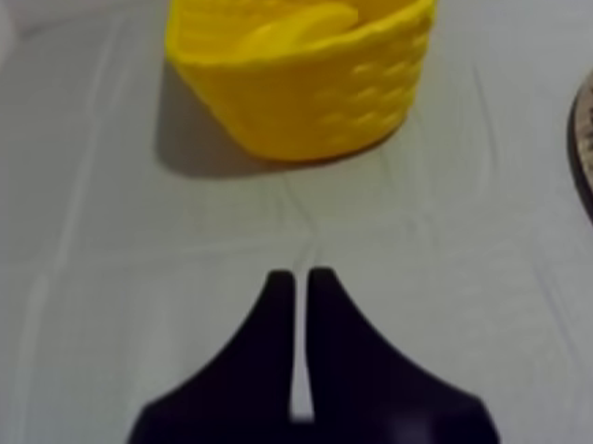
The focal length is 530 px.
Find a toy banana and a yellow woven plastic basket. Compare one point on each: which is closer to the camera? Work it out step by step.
Toy banana: at (301, 28), depth ≈ 51.3 cm
Yellow woven plastic basket: at (305, 108), depth ≈ 34.0 cm
Comparison: 34.0 < 51.3
Answer: yellow woven plastic basket
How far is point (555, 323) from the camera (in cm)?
27.8
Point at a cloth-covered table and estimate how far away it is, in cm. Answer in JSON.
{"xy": [40, 272], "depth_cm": 38.1}
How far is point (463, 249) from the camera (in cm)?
32.9
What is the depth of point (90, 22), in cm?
67.4
